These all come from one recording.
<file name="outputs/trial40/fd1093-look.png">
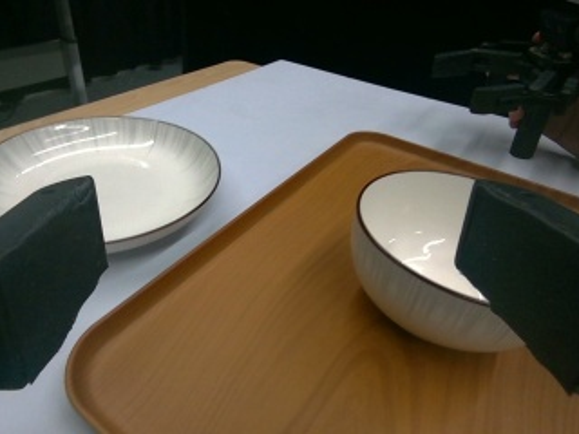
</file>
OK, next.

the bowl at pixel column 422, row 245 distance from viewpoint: 10.4 in.
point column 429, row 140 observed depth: 18.6 in.
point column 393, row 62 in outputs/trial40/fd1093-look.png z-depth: 36.3 in.
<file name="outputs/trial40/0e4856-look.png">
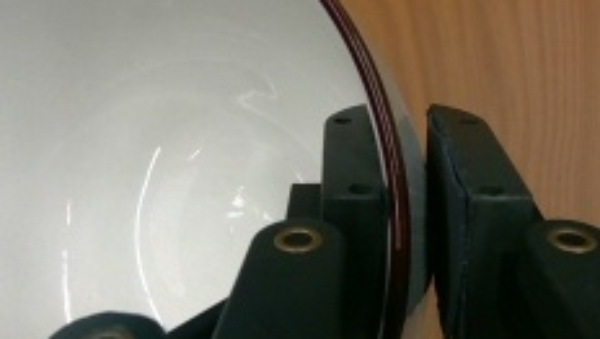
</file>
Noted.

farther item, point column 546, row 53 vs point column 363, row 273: Point column 546, row 53.
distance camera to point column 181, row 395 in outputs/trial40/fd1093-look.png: 7.3 in.
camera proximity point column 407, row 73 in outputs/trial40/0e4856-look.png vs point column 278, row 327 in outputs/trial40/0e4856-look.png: Point column 278, row 327 in outputs/trial40/0e4856-look.png.
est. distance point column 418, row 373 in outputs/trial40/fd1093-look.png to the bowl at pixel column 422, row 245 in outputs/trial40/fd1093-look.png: 3.3 in.
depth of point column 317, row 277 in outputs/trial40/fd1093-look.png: 10.3 in.
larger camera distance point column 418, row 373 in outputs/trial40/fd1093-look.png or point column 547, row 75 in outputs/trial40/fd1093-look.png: Point column 547, row 75 in outputs/trial40/fd1093-look.png.
